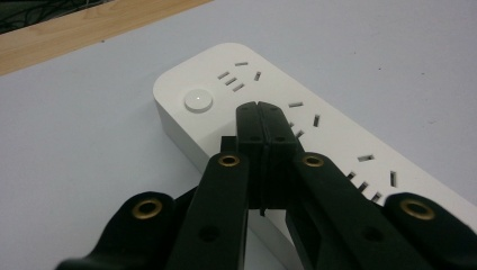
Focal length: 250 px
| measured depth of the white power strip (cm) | 14 |
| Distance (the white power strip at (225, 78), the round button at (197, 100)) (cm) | 2 |
